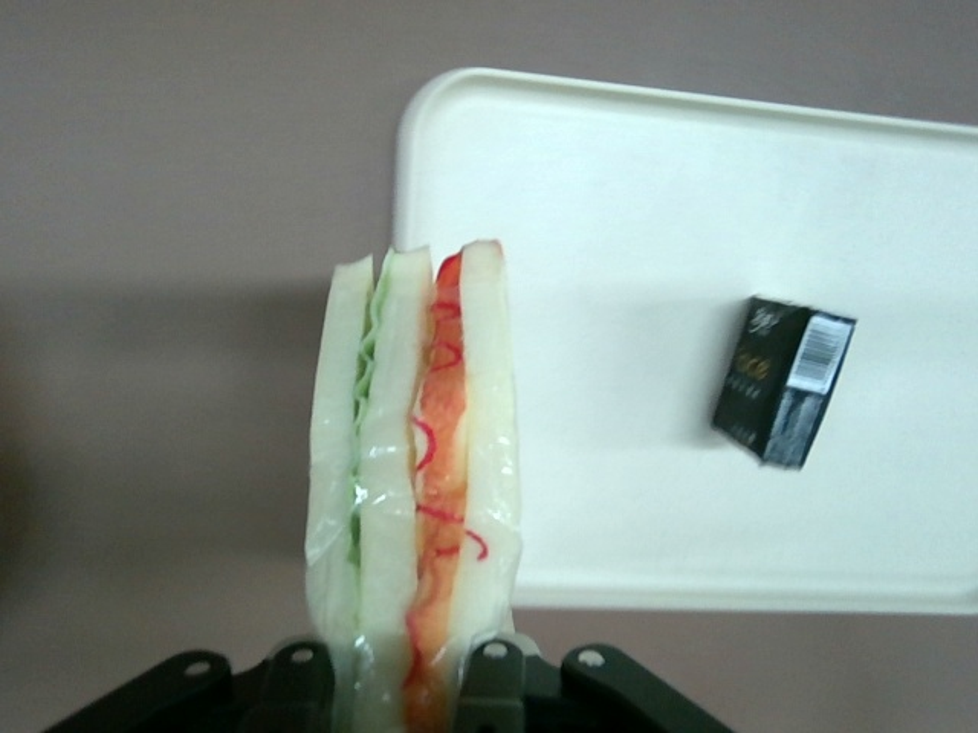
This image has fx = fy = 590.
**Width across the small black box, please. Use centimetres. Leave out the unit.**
5.3

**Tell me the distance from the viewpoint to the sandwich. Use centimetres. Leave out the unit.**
12.9

